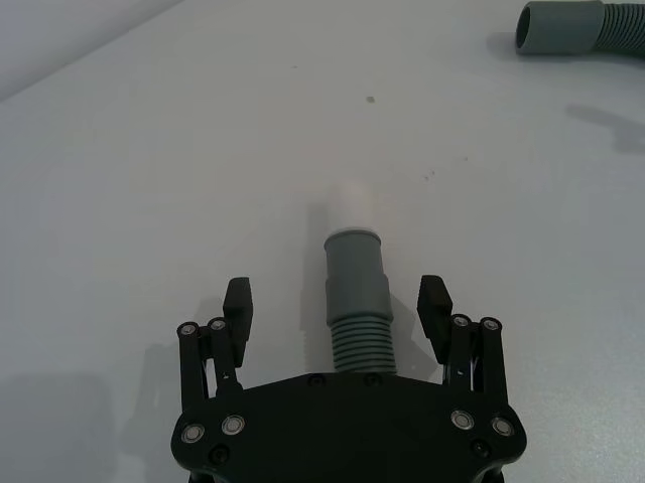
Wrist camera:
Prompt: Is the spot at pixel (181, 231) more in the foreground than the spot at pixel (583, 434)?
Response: no

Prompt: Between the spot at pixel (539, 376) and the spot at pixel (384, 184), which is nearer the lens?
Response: the spot at pixel (539, 376)

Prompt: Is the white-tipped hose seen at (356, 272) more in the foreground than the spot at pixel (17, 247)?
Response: yes

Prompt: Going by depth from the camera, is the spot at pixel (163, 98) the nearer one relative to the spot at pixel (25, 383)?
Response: no

